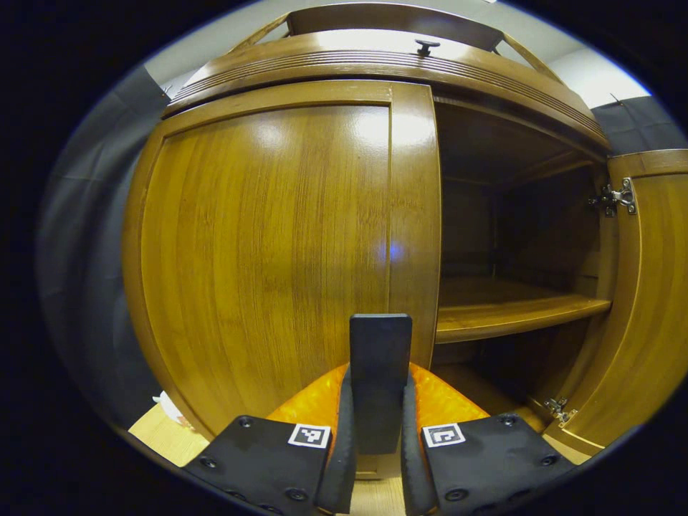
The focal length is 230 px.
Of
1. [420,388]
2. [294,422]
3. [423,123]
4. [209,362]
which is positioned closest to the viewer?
[294,422]

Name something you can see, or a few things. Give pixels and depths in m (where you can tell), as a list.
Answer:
- drawer knob (426, 46)
- shelf (513, 308): 0.187 m
- wooden shoe cabinet (377, 64)

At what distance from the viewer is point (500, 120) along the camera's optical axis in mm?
147

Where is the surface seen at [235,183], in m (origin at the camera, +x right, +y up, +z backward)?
(-0.081, 0.061, -0.146)

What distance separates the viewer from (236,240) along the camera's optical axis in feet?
0.49

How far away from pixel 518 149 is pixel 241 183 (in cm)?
31.7

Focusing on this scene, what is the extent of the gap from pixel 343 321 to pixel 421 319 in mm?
53

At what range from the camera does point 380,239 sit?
0.14 metres

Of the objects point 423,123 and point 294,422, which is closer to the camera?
point 294,422

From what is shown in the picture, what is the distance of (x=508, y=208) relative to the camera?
1.282 ft

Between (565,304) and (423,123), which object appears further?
(565,304)

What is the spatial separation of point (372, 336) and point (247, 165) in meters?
0.15

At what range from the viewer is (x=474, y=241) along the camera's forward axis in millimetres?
475

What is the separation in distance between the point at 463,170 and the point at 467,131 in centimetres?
19.5

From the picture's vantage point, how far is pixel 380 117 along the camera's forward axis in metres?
0.14

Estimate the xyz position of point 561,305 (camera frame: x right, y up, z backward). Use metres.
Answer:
(0.243, -0.062, -0.166)

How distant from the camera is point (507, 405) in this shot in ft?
0.89

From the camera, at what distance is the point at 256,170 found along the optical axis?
0.14m
